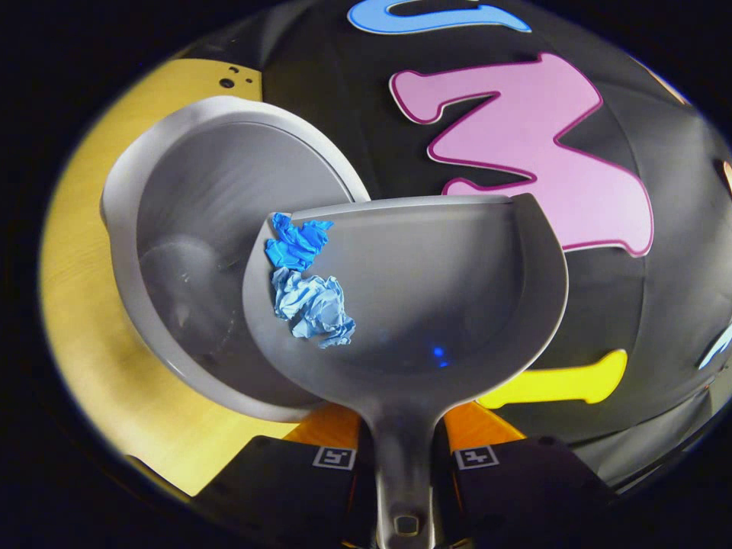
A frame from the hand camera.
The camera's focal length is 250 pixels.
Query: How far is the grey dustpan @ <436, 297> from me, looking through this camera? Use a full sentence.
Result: The scene depth at the grey dustpan @ <436, 297> is 151 millimeters.
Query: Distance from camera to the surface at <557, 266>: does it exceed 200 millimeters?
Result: no
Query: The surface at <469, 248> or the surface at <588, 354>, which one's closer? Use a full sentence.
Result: Looking at the surface at <588, 354> and the surface at <469, 248>, what sits nearer the lens is the surface at <469, 248>.
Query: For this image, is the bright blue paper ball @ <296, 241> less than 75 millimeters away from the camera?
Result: no
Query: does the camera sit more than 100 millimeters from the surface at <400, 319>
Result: yes
